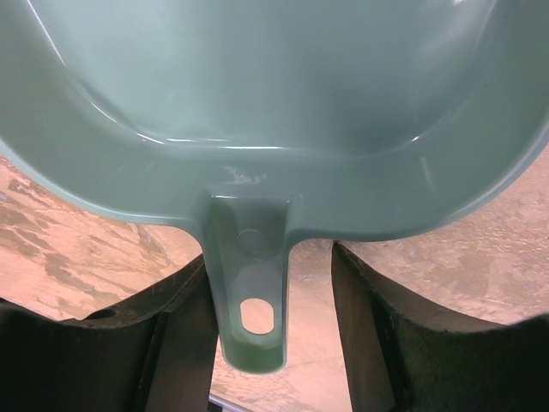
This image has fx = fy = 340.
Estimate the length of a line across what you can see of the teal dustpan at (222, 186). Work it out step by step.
Physical size ≈ 13.4 cm
Edges: (45, 186), (506, 186)
Size in the image = 506 − 45 = 461 px
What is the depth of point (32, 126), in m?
0.099
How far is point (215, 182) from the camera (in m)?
0.116
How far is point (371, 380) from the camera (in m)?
0.087
